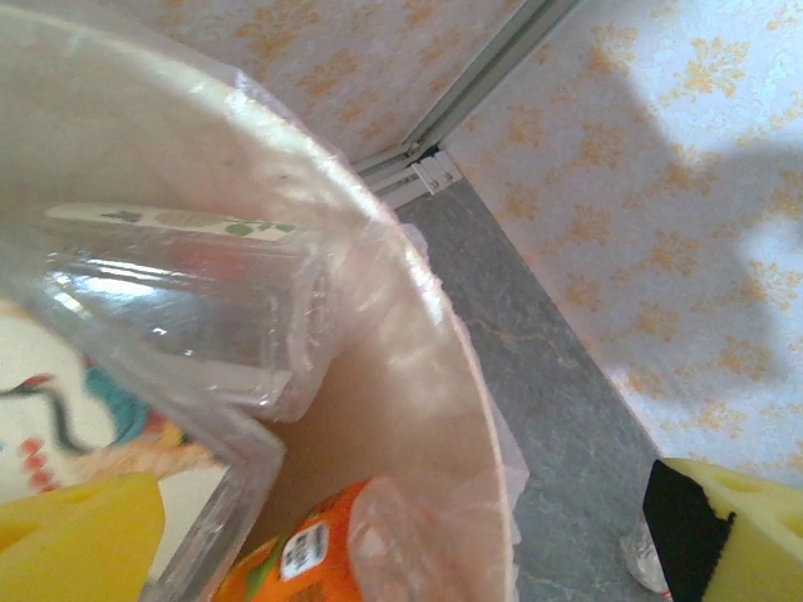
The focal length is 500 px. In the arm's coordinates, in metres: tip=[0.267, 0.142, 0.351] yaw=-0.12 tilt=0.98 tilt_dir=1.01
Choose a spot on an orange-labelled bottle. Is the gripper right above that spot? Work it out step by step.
Orange-labelled bottle: at (303, 552)
Where the gripper would land: (156, 503)
Error right in the image ≈ 0.003 m
Error up in the image ≈ -0.016 m
Image right, in the arm's axes = (cos(yaw), sin(yaw)) = (cos(-0.12), sin(-0.12)) = (0.993, -0.120)
Image up, in the arm's axes = (-sin(yaw), cos(yaw)) = (0.120, 0.993)
Move = error right · image right + error up · image up = 0.003 · (0.993, -0.120) + (-0.016) · (0.120, 0.993) = (0.001, -0.016) m
Goal = tip + move = (0.267, 0.142) + (0.001, -0.016) = (0.268, 0.126) m
Distance to move = √(0.001² + (-0.016)²) = 0.016 m
Lined up (within 0.02 m)? 0.016 < 0.02, so yes
